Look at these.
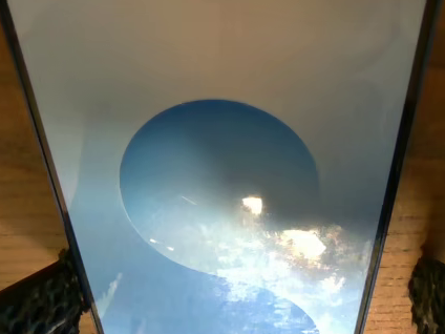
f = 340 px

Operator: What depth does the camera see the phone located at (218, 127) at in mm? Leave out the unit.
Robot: 71
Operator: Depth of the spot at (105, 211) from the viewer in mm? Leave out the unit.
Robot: 84
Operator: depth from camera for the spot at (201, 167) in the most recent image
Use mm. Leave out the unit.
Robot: 76
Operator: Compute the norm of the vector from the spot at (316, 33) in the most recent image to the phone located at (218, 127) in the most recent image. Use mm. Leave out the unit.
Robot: 26
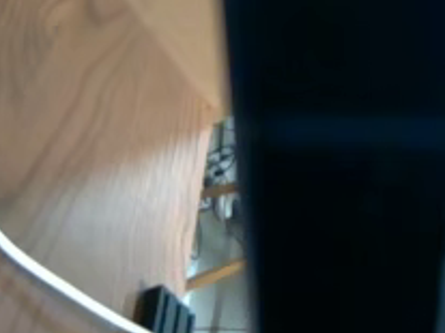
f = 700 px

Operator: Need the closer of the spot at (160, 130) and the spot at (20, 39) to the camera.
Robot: spot at (20, 39)
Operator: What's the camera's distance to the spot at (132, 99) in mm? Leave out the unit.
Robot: 845
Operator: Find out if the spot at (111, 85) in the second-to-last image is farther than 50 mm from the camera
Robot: yes
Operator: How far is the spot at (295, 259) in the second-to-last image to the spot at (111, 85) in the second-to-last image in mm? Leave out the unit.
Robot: 59
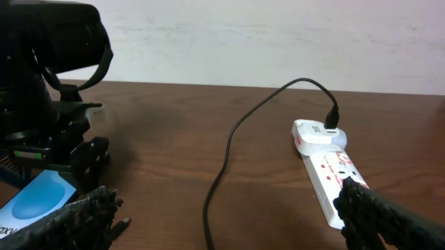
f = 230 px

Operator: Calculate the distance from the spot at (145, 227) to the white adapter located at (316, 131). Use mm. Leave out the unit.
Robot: 274
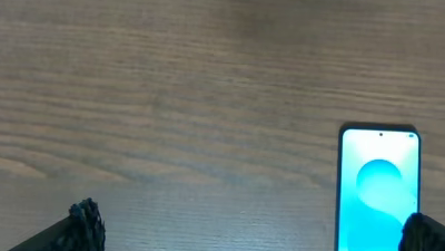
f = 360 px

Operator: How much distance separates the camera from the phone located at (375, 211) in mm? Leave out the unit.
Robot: 320
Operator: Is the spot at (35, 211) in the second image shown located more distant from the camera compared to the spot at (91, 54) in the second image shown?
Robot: no
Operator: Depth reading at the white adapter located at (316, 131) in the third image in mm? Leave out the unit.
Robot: 348
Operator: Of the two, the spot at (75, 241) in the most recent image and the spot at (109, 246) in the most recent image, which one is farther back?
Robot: spot at (109, 246) in the most recent image
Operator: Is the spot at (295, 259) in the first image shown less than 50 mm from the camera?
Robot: no
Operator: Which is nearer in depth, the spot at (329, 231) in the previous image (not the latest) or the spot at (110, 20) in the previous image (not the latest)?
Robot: spot at (329, 231) in the previous image (not the latest)
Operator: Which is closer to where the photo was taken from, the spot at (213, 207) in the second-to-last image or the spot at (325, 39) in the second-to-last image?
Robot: spot at (213, 207) in the second-to-last image
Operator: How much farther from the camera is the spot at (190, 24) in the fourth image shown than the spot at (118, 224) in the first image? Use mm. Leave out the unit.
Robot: 256
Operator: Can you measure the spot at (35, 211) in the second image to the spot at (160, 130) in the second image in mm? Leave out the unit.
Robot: 263
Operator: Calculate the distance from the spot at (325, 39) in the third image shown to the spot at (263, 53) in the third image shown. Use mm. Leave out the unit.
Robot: 148
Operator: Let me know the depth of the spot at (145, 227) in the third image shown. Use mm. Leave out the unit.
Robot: 261
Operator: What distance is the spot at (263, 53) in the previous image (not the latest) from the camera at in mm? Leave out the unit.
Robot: 564
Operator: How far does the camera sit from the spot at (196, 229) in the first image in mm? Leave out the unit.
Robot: 83
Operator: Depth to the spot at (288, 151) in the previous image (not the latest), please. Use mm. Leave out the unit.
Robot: 385
